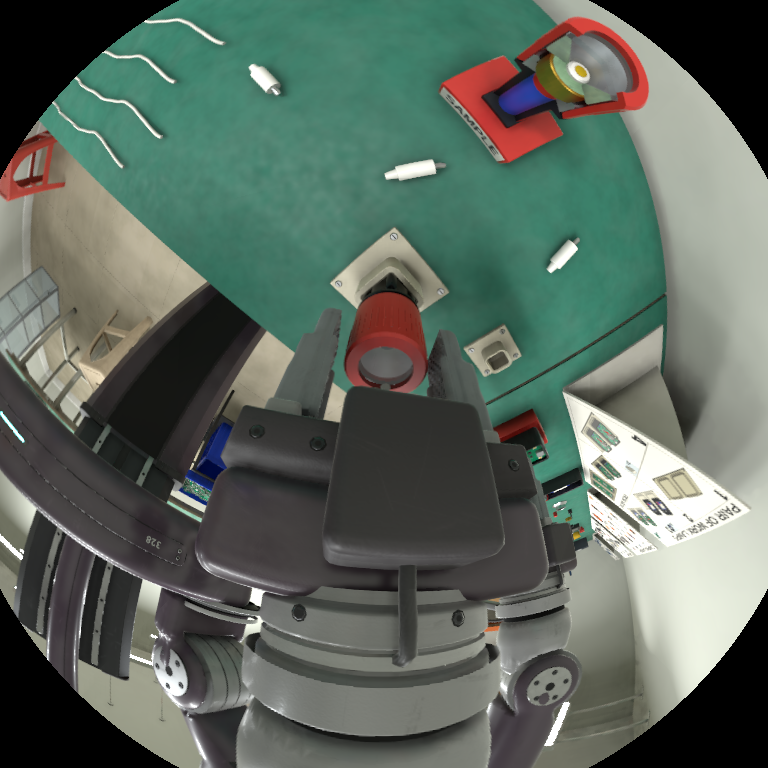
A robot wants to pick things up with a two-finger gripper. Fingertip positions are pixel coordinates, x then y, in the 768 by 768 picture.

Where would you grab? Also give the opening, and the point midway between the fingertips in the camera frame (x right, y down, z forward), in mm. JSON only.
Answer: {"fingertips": [[408, 150], [421, 190]], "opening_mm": 34, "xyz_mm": [23, -160, 150]}

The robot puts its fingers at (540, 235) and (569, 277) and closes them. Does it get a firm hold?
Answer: Yes

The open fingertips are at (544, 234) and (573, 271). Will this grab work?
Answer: Yes

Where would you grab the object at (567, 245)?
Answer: [[551, 240], [569, 263]]

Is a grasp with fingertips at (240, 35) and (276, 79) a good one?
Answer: No

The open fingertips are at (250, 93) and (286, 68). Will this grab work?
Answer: Yes

